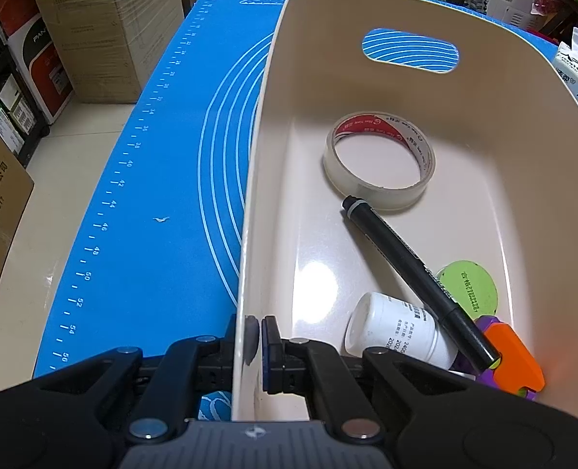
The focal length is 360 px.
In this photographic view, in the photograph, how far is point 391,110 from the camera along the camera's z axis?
0.286 m

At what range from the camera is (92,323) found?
0.202 metres

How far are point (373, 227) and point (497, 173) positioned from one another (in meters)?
0.142

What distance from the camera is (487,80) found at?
24.4cm

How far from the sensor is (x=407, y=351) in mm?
177

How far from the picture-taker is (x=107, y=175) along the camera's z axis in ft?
0.840

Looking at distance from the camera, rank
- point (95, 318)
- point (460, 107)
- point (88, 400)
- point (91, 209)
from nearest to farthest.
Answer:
point (88, 400)
point (95, 318)
point (91, 209)
point (460, 107)

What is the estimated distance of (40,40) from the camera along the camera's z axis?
2.283ft

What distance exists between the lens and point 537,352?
19.5cm

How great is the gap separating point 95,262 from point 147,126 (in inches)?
5.07

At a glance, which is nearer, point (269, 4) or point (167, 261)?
point (167, 261)

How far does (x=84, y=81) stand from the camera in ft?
2.763

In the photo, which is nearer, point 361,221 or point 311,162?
point 361,221

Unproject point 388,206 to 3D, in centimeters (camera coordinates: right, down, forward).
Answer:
(7.1, -2.0, 25.0)

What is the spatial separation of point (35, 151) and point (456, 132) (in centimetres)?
103.5

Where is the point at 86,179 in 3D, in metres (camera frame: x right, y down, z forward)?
(-0.501, -0.138, 0.793)

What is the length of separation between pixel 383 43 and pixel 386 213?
239 millimetres

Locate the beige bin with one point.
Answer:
[256, 211]
